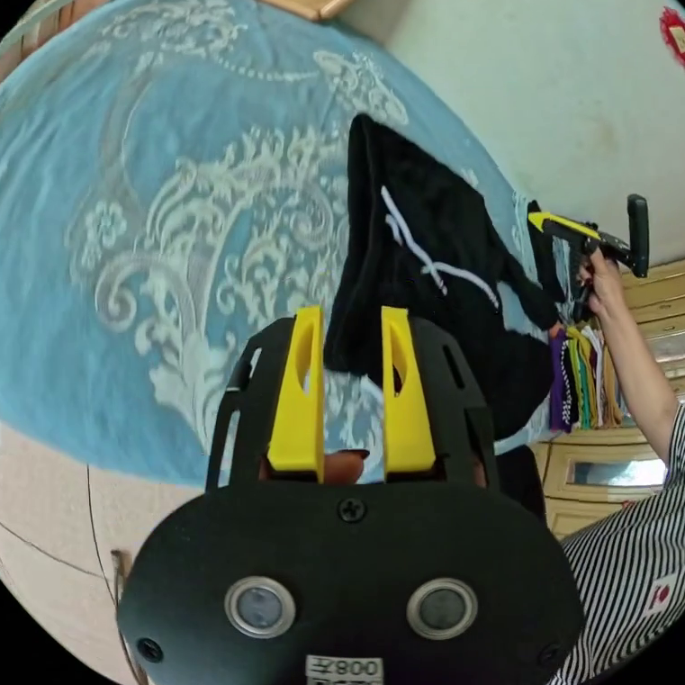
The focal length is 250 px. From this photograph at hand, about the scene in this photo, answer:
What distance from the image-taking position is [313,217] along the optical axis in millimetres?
293

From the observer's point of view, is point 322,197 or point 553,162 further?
point 553,162

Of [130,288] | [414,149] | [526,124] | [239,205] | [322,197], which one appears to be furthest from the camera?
[526,124]

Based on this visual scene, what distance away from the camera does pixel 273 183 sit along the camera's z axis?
0.860ft

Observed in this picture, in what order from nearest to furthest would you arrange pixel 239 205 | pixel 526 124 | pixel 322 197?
pixel 239 205, pixel 322 197, pixel 526 124

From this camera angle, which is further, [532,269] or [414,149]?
[532,269]

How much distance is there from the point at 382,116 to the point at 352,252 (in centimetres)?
37.6

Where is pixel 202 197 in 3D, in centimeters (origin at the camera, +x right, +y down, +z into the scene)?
(-14.8, -14.8, 21.4)

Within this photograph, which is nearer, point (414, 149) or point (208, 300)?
point (208, 300)

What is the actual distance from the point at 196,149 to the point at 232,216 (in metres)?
0.10

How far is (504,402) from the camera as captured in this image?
52.5 centimetres

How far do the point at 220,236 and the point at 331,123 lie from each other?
0.955ft

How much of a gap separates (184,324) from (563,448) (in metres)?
2.32

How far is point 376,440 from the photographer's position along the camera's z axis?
0.31 meters

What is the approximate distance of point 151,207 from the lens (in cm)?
18.3

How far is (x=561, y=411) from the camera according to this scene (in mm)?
801

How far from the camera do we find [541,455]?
152.0 cm

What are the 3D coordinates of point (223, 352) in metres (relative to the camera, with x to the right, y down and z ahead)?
(-0.111, 0.011, 0.223)

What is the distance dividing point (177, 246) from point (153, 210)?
4.8 centimetres

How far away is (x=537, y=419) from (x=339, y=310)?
90.2 cm

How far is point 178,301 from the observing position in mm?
201

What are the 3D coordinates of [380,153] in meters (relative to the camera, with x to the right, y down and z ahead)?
(0.065, -0.330, 0.363)

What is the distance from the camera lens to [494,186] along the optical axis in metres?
0.73
